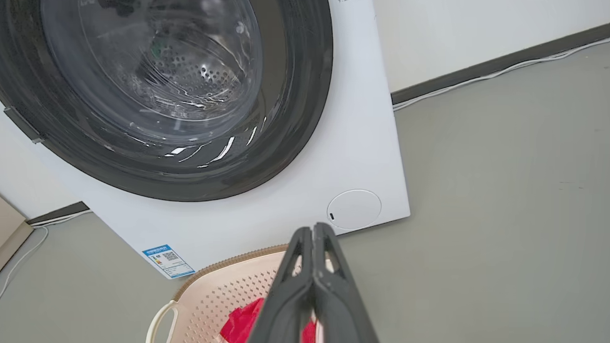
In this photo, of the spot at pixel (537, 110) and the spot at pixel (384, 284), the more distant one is the spot at pixel (537, 110).
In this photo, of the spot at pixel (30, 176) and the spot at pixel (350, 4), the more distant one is the spot at pixel (30, 176).
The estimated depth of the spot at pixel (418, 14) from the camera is 86.3 cm.
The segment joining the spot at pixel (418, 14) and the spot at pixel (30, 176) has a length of 156.1 cm.
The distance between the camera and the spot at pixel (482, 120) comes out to 84.3 cm.
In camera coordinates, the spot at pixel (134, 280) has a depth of 84.4 cm.
